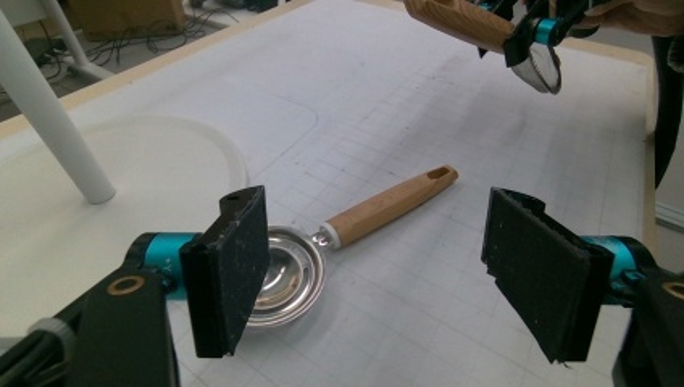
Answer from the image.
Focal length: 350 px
* **the wooden handle at (373, 213) width (real):** 1.9 centimetres
* **camera range to the wooden handle at (373, 213):** 23.8 centimetres
